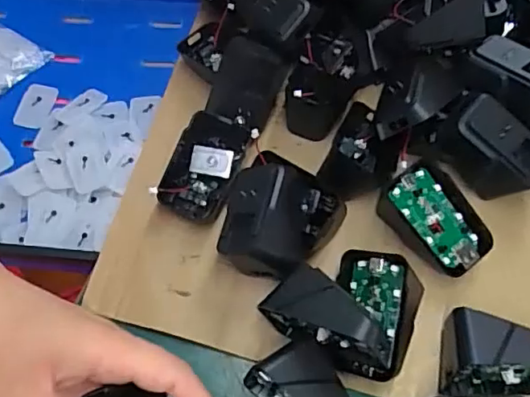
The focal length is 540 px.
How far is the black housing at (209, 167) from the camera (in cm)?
36.9
